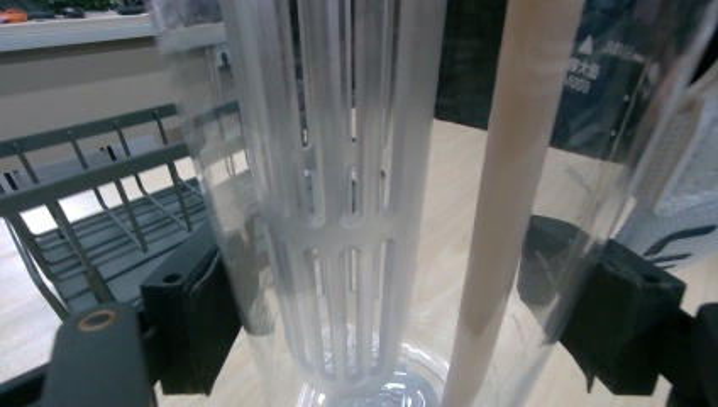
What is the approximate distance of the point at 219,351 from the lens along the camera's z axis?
79mm

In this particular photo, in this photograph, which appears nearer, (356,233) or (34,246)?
(356,233)

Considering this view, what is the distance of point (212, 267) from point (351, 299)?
2.9cm

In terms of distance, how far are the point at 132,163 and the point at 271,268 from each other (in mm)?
148

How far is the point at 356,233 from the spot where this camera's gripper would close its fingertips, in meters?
0.05

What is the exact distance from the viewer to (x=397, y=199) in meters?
0.06

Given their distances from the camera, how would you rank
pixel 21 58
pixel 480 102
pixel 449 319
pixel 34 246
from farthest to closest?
pixel 21 58 → pixel 34 246 → pixel 449 319 → pixel 480 102

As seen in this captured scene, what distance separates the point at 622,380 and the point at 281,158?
7.7 cm

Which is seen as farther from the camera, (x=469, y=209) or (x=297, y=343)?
(x=297, y=343)

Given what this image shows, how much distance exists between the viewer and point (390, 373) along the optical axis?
8.6 cm

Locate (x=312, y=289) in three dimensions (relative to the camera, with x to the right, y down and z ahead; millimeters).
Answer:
(-10, 17, 75)

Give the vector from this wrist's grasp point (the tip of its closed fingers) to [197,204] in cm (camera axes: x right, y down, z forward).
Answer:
(-13.4, -0.7, 16.7)

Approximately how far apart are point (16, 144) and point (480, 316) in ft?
0.89

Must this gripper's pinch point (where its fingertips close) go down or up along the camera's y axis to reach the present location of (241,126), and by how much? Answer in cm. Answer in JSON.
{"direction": "up", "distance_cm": 2.1}

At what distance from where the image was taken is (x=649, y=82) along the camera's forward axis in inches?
2.10

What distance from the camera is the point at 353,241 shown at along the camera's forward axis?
0.07m

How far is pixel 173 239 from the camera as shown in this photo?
0.25 meters

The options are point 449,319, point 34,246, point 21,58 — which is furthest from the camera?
point 21,58

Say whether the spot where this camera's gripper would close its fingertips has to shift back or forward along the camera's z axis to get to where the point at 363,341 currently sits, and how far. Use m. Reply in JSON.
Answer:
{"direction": "back", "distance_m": 0.032}

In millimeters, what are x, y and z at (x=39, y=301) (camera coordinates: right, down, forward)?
(-214, 65, 244)

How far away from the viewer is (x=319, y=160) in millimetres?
62

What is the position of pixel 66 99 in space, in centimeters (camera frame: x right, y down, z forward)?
(-107.3, -38.4, 133.8)

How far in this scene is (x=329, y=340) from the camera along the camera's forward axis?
81 mm

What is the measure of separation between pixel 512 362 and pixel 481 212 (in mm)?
41

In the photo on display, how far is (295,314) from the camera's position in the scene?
7.9cm

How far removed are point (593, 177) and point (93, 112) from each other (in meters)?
1.75

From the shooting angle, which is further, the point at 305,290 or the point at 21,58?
the point at 21,58
